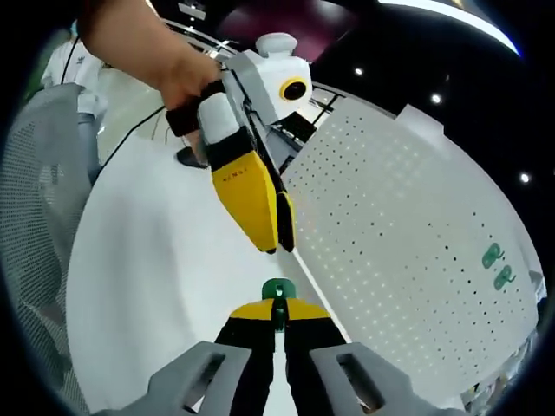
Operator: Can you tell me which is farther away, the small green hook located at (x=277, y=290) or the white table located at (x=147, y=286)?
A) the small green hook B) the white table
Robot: B)
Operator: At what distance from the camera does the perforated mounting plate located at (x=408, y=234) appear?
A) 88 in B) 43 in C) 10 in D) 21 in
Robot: C)
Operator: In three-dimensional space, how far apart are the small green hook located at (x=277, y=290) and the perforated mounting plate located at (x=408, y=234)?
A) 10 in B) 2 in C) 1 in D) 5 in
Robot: A)
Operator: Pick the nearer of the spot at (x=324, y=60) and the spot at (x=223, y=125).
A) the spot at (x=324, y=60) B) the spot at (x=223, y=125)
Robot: B)
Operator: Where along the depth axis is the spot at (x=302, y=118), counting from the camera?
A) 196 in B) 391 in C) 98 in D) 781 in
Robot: C)
